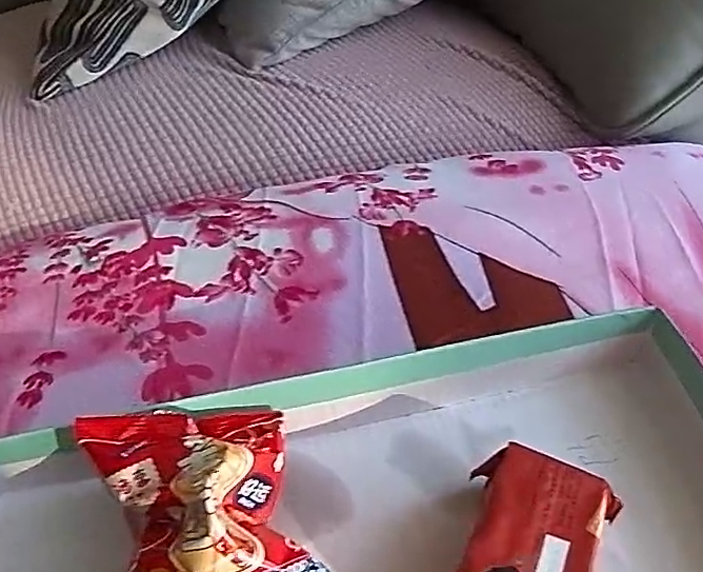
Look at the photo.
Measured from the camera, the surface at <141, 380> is 26 cm away.
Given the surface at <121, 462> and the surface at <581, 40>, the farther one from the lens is the surface at <581, 40>.
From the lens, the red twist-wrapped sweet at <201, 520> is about 17 cm away.
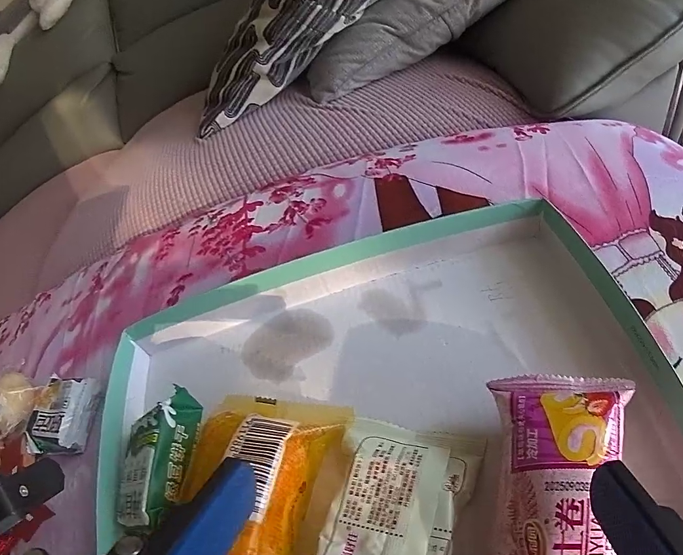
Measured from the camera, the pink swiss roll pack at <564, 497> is 10 cm away.
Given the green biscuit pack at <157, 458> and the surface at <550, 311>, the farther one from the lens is the surface at <550, 311>.
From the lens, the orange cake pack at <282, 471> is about 14 cm away.
